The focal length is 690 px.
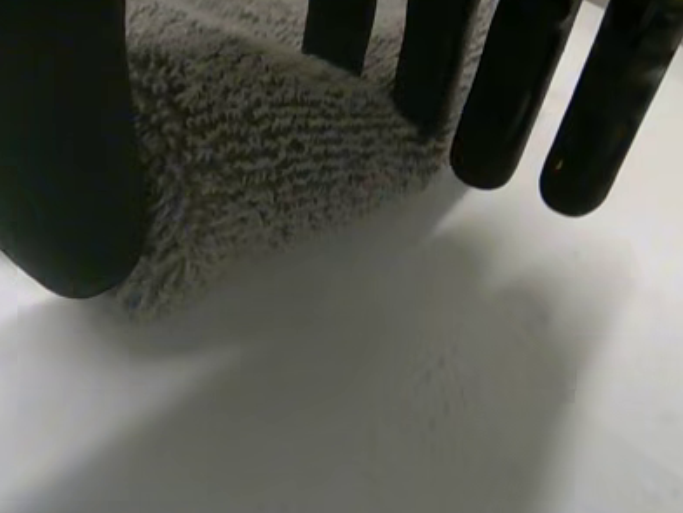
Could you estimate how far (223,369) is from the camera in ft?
0.899

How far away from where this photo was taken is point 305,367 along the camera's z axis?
0.925ft

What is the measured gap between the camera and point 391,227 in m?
0.345

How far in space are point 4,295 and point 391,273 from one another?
16.7 centimetres

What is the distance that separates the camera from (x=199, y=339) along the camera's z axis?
11.08 inches

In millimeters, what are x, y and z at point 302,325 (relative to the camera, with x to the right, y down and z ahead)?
(-17, 29, 296)

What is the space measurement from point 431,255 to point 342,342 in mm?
73

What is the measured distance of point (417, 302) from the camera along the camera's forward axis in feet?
1.041

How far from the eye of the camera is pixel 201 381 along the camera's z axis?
268 mm

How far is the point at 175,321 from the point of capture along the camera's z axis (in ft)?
0.933

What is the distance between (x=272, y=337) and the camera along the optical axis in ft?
0.946

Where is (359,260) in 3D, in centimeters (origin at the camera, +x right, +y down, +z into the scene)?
(0.9, 0.2, 32.6)

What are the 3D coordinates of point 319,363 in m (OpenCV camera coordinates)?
(-0.009, 0.044, 0.284)

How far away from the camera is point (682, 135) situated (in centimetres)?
46.8
